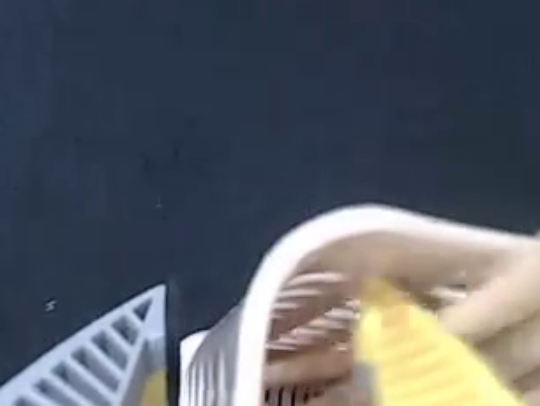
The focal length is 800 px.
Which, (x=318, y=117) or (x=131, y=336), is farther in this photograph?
(x=318, y=117)

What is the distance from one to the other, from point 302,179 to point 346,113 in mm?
29

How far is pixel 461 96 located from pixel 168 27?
108 millimetres

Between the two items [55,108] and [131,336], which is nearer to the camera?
[131,336]

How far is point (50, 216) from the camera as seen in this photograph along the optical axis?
0.252 m

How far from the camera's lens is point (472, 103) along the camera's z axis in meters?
0.293

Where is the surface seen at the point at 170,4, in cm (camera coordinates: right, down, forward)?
(-3.5, -6.9, 27.7)

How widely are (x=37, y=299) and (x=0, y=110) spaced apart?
63mm

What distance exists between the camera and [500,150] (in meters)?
0.291

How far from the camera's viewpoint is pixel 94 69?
266 mm

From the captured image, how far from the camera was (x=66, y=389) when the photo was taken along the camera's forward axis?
0.338ft

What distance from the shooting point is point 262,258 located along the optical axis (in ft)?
0.864

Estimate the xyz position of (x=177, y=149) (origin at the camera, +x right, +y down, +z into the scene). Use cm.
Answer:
(-3.1, -1.8, 26.6)

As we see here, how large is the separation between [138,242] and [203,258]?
0.86 inches

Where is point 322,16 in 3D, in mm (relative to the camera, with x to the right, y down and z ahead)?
(19, -67, 289)

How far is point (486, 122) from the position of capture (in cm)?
29.3

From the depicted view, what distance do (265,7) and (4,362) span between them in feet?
0.487

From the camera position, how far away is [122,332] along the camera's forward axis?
0.119 metres

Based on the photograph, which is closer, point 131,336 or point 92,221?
point 131,336

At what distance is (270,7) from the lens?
28.5cm
